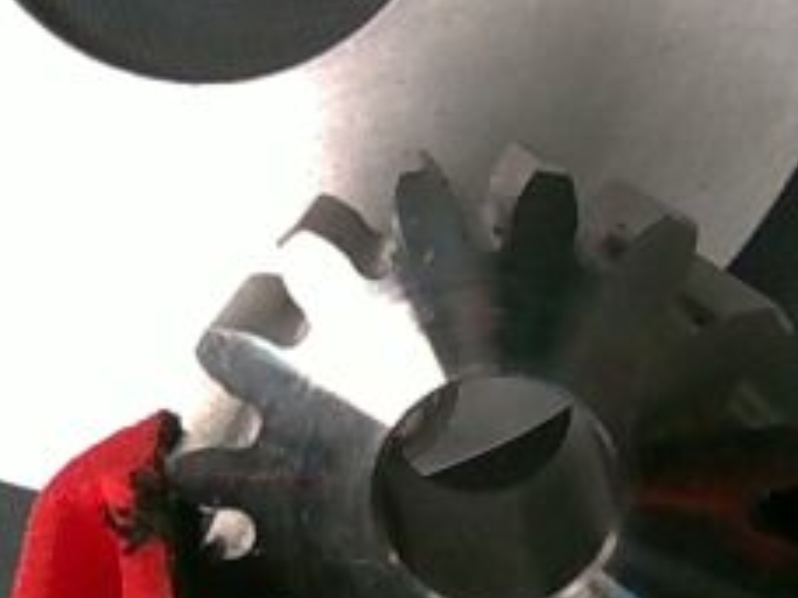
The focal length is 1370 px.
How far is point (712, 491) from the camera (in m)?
0.085
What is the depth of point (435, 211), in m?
0.090
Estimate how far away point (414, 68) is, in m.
0.137
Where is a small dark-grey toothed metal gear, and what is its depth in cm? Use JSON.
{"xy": [488, 456], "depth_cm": 10.8}
